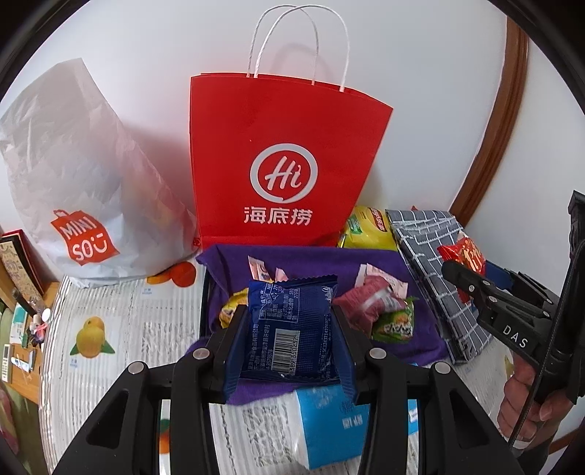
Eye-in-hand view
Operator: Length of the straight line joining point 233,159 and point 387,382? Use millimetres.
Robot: 251 mm
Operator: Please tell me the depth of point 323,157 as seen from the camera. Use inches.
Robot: 10.0 in
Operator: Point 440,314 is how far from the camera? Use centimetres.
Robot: 31.3 cm
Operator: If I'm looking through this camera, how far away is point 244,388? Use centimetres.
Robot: 19.4 cm
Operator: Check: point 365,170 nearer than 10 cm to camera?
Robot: no
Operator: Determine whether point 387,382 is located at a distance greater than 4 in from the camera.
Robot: no
